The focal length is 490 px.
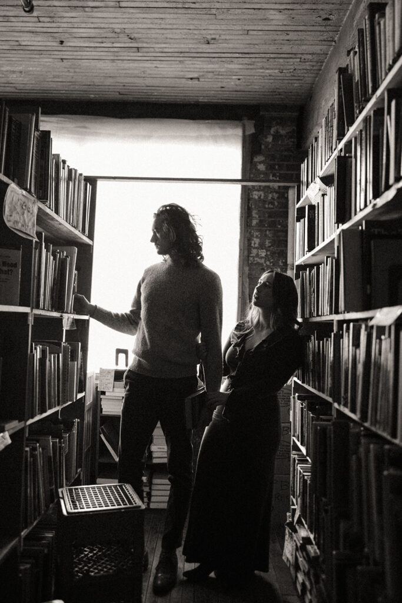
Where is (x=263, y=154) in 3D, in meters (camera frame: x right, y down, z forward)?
(0.44, -1.02, 3.45)

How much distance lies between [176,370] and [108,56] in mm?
1935

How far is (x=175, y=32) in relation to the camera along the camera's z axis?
8.71 feet

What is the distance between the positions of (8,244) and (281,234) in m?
2.00

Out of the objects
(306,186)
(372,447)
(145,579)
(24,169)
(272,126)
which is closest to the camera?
(372,447)

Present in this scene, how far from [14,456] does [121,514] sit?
0.46 metres

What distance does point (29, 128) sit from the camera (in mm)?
1834

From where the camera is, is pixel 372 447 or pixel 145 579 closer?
pixel 372 447

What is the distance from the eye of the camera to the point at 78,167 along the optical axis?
138 inches

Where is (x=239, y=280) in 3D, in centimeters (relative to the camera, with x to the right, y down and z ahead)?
(26, -14, 337)

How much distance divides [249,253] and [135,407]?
1548mm

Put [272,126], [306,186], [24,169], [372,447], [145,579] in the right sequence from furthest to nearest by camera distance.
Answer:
[272,126]
[306,186]
[145,579]
[24,169]
[372,447]

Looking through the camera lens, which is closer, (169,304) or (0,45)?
(169,304)

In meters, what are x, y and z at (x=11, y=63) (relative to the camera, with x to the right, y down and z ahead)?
(-1.18, -1.48, 3.08)

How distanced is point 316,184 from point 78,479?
2.03 meters

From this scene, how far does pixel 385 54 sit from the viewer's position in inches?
53.6

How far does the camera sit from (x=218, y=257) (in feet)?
11.2

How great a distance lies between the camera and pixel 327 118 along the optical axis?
213cm

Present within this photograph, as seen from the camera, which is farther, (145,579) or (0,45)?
(0,45)

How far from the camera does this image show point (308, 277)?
241 centimetres

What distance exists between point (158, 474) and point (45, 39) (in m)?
2.68

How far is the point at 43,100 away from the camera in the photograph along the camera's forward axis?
11.6 feet

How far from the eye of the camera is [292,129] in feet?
11.3
